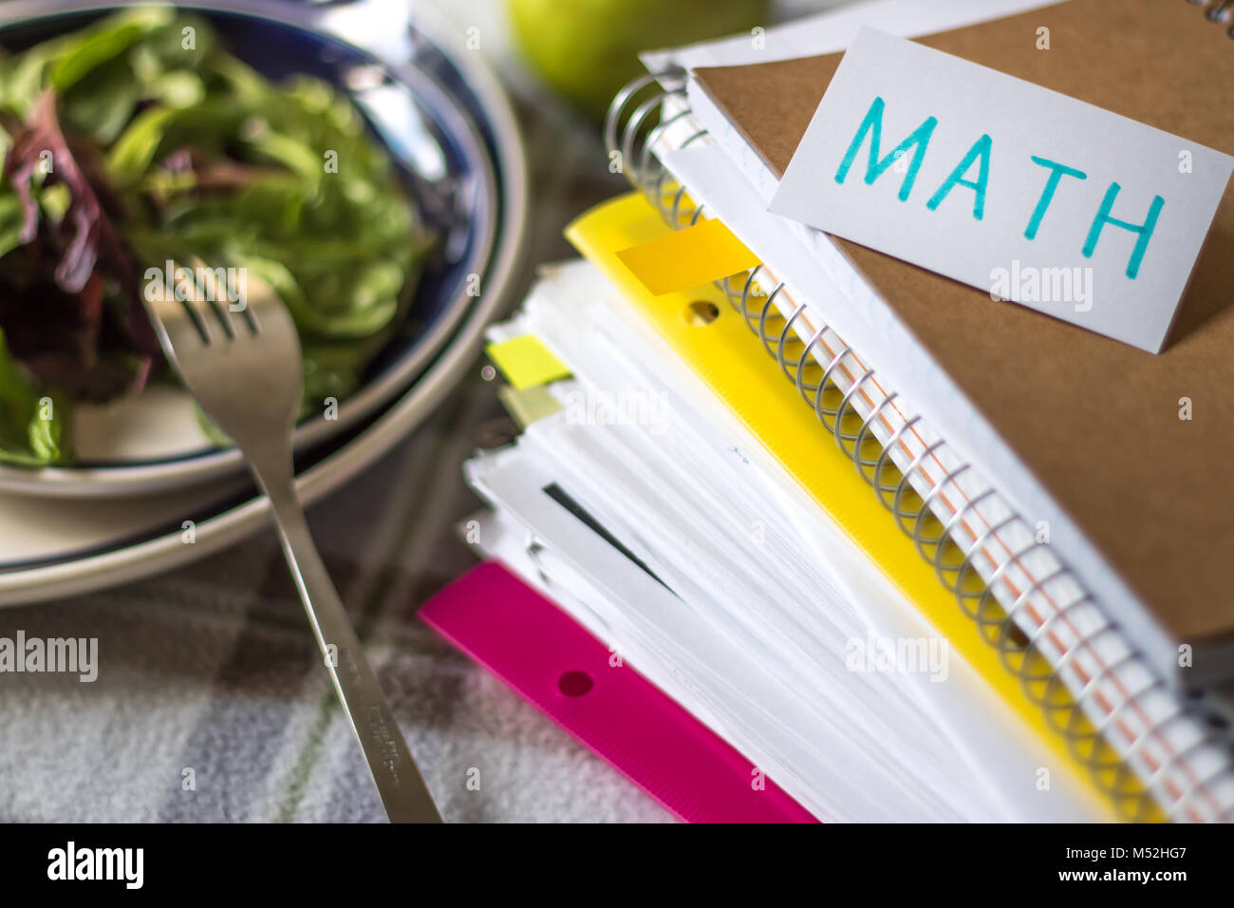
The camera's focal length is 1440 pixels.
**Question:** Estimate how far the yellow sticky note seen at (x=687, y=258) lies from the metal fork seen at (x=263, y=425) in the physical scene. (in centimeters) Format: JSON
**Answer:** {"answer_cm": 10.1}

**Question:** Tell me the distance from the camera to the metal fork. (in centimeters) Format: JSON
**Answer:** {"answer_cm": 31.8}

**Question:** Where along the depth axis is the yellow sticky note seen at (x=687, y=258), counting from the camera in centimeters? Format: JSON
**Answer:** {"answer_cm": 30.0}

